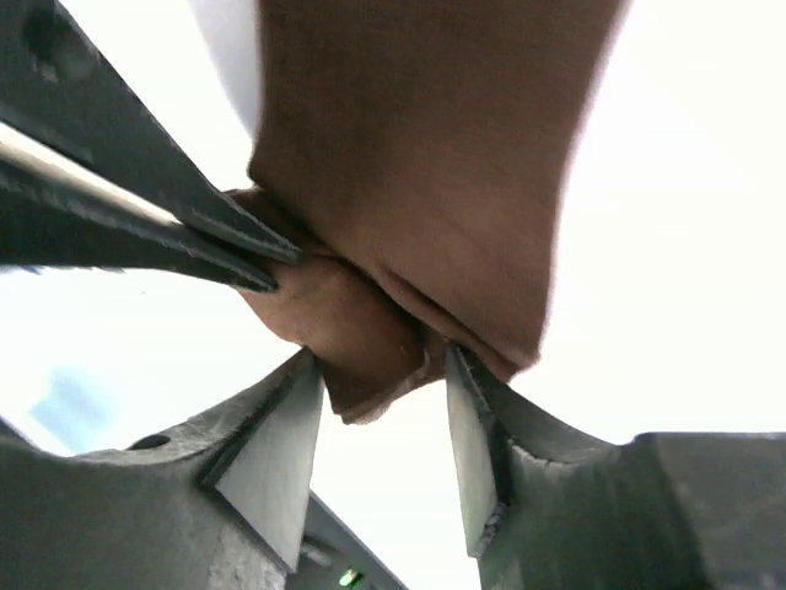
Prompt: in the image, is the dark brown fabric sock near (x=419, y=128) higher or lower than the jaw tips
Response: Higher.

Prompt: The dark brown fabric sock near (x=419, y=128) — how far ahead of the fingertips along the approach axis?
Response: 18 millimeters.

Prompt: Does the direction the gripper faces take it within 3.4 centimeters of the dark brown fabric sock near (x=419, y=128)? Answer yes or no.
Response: No.

